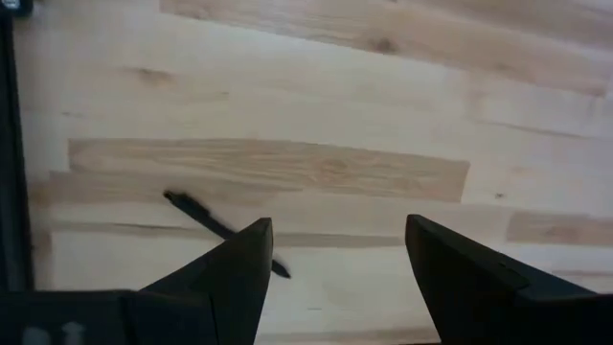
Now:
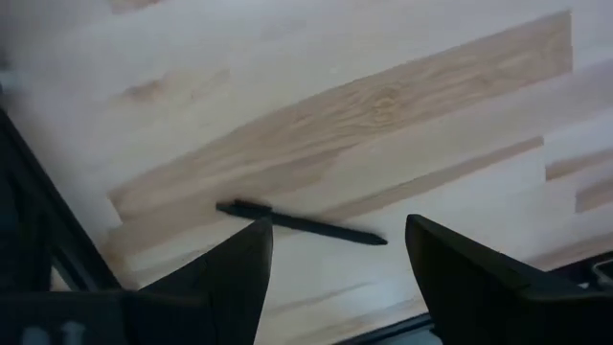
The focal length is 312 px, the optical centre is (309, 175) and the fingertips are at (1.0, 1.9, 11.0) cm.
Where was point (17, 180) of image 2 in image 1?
out of view
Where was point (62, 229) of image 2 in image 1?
[7, 153]
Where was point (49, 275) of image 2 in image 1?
out of view
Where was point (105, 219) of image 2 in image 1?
[53, 161]
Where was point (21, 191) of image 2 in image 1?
out of view
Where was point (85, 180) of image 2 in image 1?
[54, 121]
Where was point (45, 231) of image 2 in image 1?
out of view
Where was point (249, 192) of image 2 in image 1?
[197, 192]
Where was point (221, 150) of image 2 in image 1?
[191, 150]
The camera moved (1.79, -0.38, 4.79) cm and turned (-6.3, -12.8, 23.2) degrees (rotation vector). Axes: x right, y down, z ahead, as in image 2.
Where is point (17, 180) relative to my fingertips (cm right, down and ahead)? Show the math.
In image 1: out of view, so can't triangulate
Depth by eye ≈ 20.3 cm
Right of the camera ≈ -19.3 cm
Down from the camera ≈ 0.4 cm
Offset = (right, down, depth) − fingertips = (-19.3, 0.4, 20.3) − (1.0, 1.9, 11.0) = (-20.3, -1.5, 9.3) cm
Between the fingers? no
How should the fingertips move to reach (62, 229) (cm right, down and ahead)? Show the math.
In image 1: (7, 153)
Lens distortion: small
Corrected for the turn = (7, 153) rotated by (6.3, 12.8, -23.2) degrees = (126, 214)
Parallax in x = 126 − 62 = 64 px
Pixels from centre = 126 − 309 = -183 px
Depth = (focal length × move right − pixels from centre × move ahead) ÷ parallax = (312 × 1.79 − (-183) × 4.79) ÷ 64 = (558.48 − (-876.57)) ÷ 64 = 1435.05 ÷ 64 = 22.4 cm
Right of the camera ≈ -18.0 cm
Down from the camera ≈ 4.0 cm
Offset = (right, down, depth) − fingertips = (-18.0, 4.0, 22.4) − (1.0, 1.9, 11.0) = (-19.0, 2.1, 11.4) cm
Between the fingers? no
